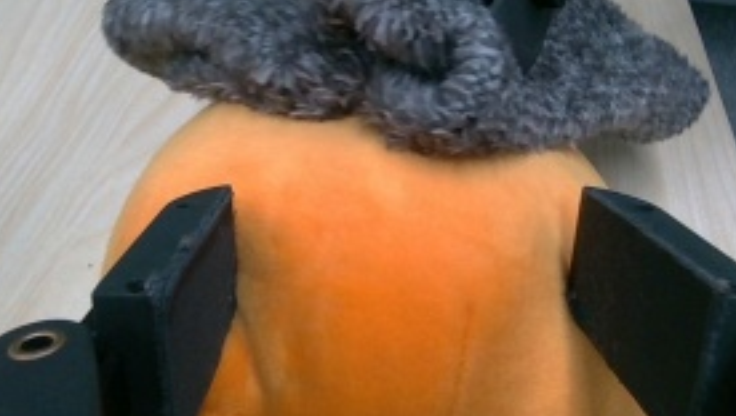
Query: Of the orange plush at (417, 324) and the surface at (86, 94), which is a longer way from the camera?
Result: That's the surface at (86, 94).
